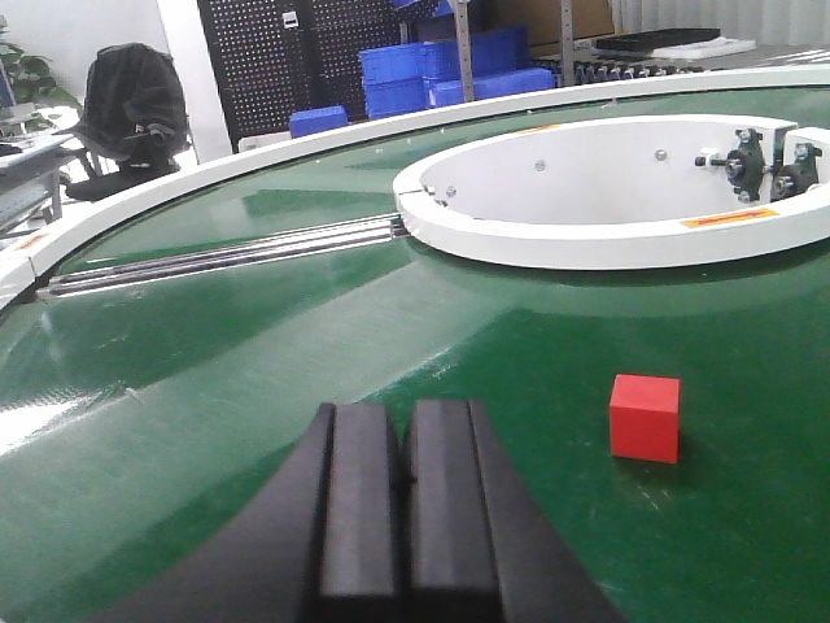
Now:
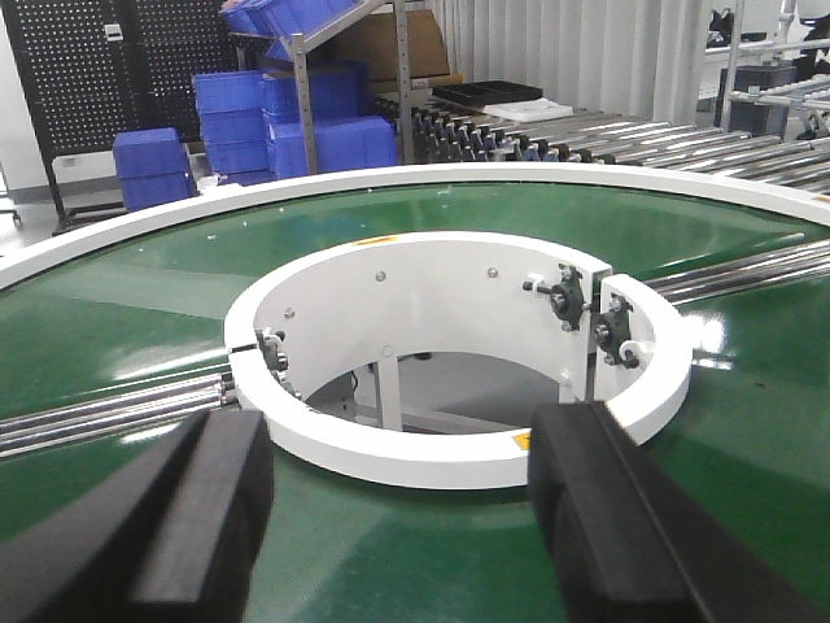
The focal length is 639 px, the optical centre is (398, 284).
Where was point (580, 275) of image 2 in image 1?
[760, 136]
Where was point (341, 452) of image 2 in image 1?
[504, 240]
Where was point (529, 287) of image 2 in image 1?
[702, 162]
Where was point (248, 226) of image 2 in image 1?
[412, 143]
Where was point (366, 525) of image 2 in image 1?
[528, 294]
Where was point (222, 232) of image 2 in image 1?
[388, 147]
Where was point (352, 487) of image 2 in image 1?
[516, 275]
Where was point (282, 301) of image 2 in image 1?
[444, 175]
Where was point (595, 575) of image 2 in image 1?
on the gripper
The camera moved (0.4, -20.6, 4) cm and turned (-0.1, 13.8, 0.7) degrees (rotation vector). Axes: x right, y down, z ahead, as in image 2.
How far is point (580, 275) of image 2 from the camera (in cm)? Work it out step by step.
Same point in image 1: (760, 136)
Lens distortion: small
Corrected for the turn = (760, 136) rotated by (0.1, -13.8, -0.7) degrees = (577, 146)
Shift in y = 146 - 275 = -129 px
Pixels from centre = 146 - 284 = -138 px
Depth = (focal length * move down - pixels from centre * move ahead) / shift = (639 * (-20.6) - (-138) * 4) / (-129) = (-13163.4 - (-552)) / (-129) = -12611.4 / (-129) = 97.8 cm
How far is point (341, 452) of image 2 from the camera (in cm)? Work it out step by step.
Same point in image 1: (504, 240)
Lens distortion: small
Corrected for the turn = (504, 240) rotated by (0.1, -13.8, -0.7) degrees = (349, 239)
Shift in y = 239 - 452 = -213 px
Pixels from centre = 239 - 284 = -45 px
Depth = (focal length * move down - pixels from centre * move ahead) / shift = (639 * (-20.6) - (-45) * 4) / (-213) = (-13163.4 - (-180)) / (-213) = -12983.4 / (-213) = 61.0 cm
